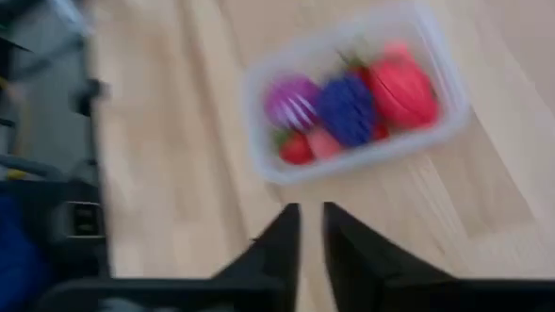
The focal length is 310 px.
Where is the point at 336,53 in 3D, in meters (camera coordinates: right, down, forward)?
(0.061, -0.105, 0.316)

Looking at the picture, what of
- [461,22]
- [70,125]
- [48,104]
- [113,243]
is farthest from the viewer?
[48,104]

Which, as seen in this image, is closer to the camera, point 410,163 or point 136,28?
point 410,163

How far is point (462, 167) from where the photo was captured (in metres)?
0.25

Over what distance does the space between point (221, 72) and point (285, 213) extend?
305 millimetres

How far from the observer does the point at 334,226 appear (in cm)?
8.4

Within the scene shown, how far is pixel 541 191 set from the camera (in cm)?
22.8

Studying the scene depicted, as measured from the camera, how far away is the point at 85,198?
1.241 feet

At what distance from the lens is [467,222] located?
24.1 centimetres

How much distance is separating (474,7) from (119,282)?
34.5 cm

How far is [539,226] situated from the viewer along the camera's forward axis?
22.4 cm

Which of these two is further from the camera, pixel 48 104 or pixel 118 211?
pixel 48 104

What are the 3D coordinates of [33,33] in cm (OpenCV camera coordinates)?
(-163.7, -82.1, 206.2)

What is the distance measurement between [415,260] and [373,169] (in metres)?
0.22

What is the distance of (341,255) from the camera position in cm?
8.0

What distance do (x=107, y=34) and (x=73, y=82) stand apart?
1630mm

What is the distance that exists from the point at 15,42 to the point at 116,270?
2567mm

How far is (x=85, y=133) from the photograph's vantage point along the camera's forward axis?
0.43m

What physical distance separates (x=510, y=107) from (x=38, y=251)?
926mm

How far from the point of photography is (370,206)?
27.1cm

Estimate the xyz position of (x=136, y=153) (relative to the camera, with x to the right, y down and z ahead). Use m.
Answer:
(-0.180, -0.003, 0.389)

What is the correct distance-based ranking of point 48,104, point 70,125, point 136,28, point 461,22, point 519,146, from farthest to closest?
point 48,104, point 70,125, point 136,28, point 461,22, point 519,146
